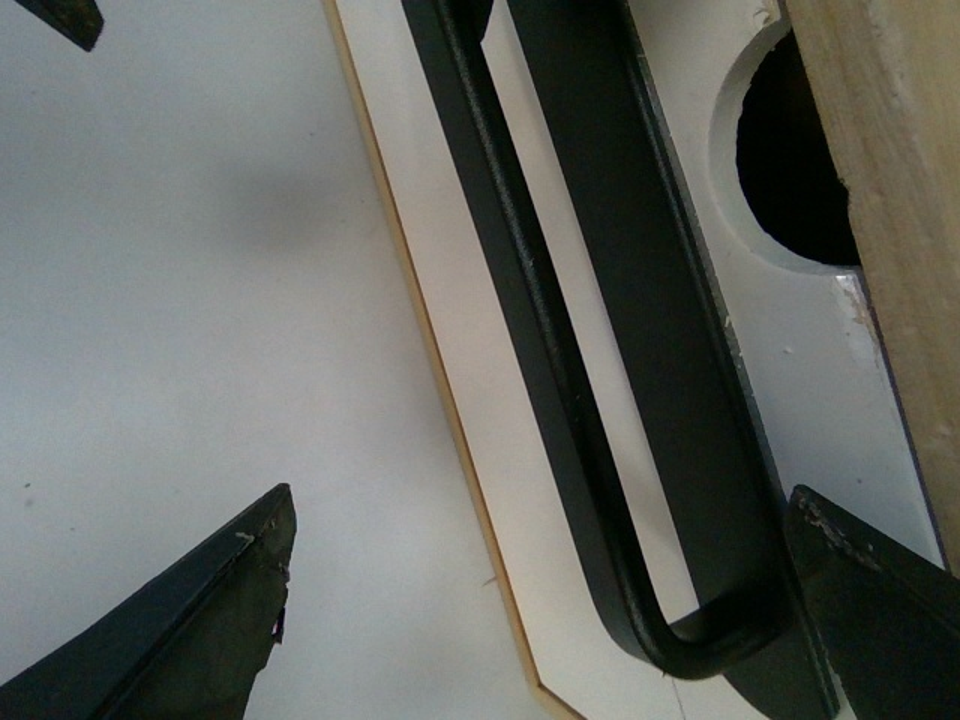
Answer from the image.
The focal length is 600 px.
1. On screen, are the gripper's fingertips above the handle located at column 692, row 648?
Yes.
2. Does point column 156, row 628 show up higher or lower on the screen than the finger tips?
In the image, point column 156, row 628 appears lower than the finger tips.
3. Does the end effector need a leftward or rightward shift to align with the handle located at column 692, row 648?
Right, judging by the image.
